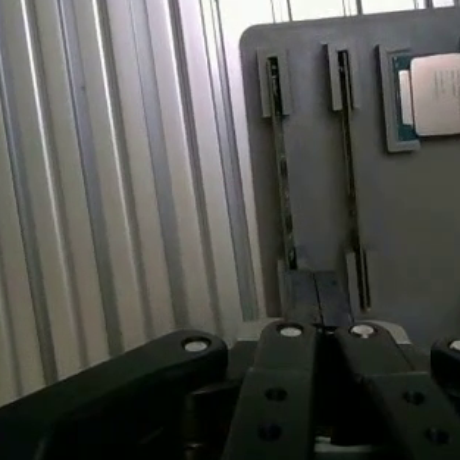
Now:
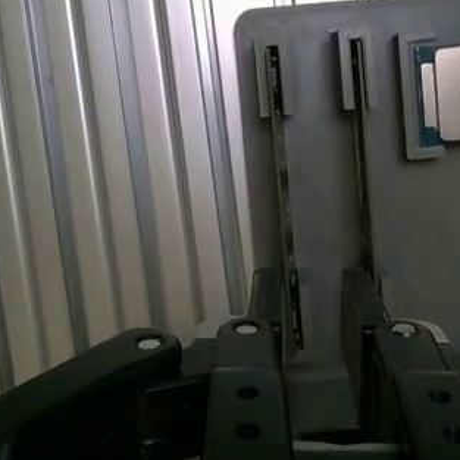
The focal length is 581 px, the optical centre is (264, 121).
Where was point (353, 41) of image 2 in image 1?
[340, 52]
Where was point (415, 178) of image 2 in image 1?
[395, 168]
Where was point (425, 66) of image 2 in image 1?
[402, 73]
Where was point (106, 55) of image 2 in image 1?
[130, 65]
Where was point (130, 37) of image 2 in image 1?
[150, 50]
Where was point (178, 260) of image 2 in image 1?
[194, 241]
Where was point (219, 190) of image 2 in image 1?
[228, 180]
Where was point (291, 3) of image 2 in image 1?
[288, 20]
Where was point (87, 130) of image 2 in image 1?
[114, 130]
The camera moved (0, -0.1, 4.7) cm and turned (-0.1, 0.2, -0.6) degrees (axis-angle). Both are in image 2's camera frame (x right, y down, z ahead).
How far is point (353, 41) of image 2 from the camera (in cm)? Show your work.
Same point in image 1: (340, 52)
Lens distortion: small
With the camera's turn undone = (340, 52) rotated by (0.1, -0.2, 0.6) degrees = (339, 52)
Parallax in x = 339 − 353 = -14 px
Pixels from centre = 339 − 264 = 75 px
Depth = (focal length × move right − pixels from centre × move ahead) ÷ parallax = (581 × 0 − 75 × 4.7) ÷ (-14) = (0 − 352.5) ÷ (-14) = -352.5 ÷ (-14) = 25.2 cm
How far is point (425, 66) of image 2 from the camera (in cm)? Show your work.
Same point in image 1: (402, 73)
Lens distortion: small
With the camera's turn undone = (402, 73) rotated by (0.1, -0.2, 0.6) degrees = (400, 73)
Parallax in x = 400 − 425 = -25 px
Pixels from centre = 400 − 264 = 136 px
Depth = (focal length × move right − pixels from centre × move ahead) ÷ parallax = (581 × 0 − 136 × 4.7) ÷ (-25) = (0 − 639.2) ÷ (-25) = -639.2 ÷ (-25) = 25.6 cm
